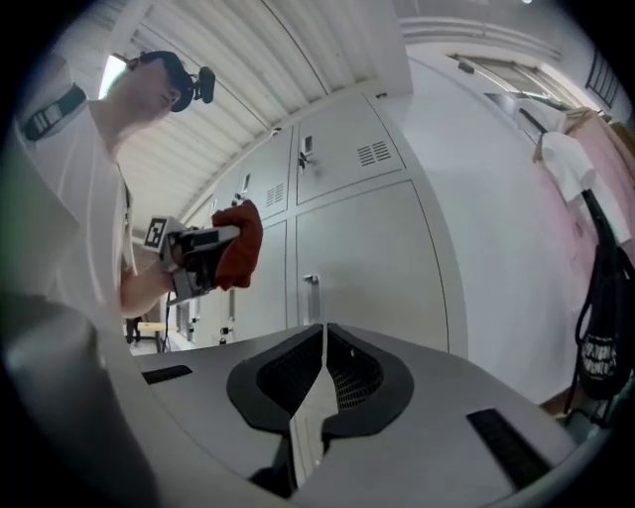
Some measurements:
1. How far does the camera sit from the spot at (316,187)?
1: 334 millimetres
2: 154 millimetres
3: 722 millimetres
1: 334 millimetres
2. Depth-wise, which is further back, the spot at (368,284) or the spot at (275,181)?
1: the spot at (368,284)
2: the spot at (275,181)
2: the spot at (275,181)
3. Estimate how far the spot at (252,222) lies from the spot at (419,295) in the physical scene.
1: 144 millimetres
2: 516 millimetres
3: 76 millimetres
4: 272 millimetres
4: 272 millimetres
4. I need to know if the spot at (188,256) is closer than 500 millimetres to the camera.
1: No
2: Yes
2: Yes
